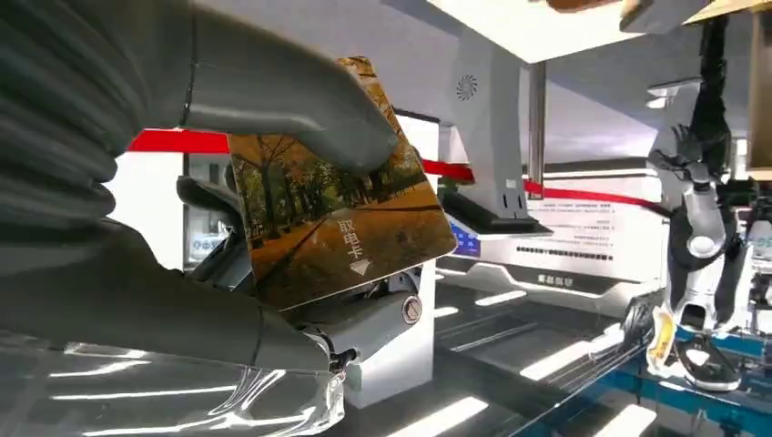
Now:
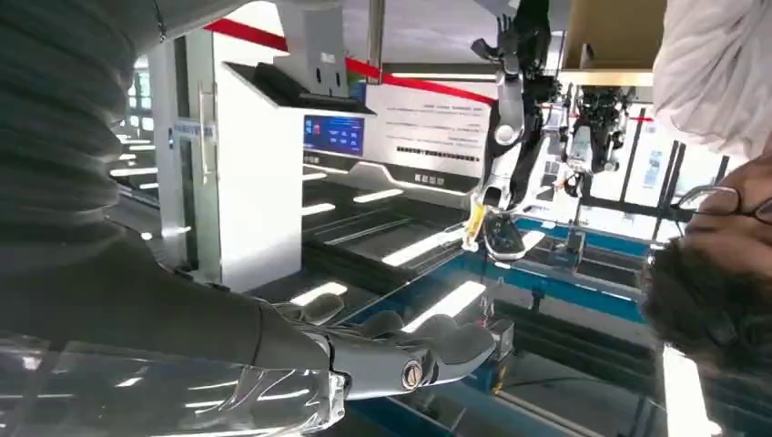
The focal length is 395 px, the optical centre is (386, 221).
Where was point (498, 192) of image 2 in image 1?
[701, 311]
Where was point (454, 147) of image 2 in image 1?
[582, 246]
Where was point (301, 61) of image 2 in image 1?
[491, 190]
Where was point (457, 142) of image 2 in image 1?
[584, 240]
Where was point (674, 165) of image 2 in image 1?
out of view
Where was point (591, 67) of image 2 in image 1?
out of view
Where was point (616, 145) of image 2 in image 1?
out of view
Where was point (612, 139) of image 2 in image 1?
out of view
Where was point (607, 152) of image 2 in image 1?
out of view
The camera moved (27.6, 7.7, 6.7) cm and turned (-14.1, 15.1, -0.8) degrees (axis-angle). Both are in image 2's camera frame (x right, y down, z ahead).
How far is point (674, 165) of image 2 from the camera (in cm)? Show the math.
Same point in image 1: out of view, so can't triangulate
Estimated depth ≈ 649.5 cm
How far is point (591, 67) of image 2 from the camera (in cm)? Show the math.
Same point in image 1: out of view, so can't triangulate
Estimated depth ≈ 208.7 cm
